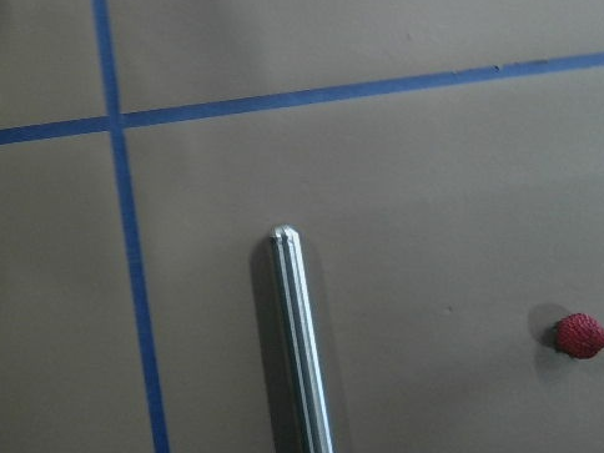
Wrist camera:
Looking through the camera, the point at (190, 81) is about 15.0 in away.
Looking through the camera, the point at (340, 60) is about 15.6 in away.
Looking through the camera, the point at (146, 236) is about 14.8 in away.
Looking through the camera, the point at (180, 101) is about 15.0 in away.
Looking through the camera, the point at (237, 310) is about 15.1 in away.
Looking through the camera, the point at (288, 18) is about 15.4 in away.
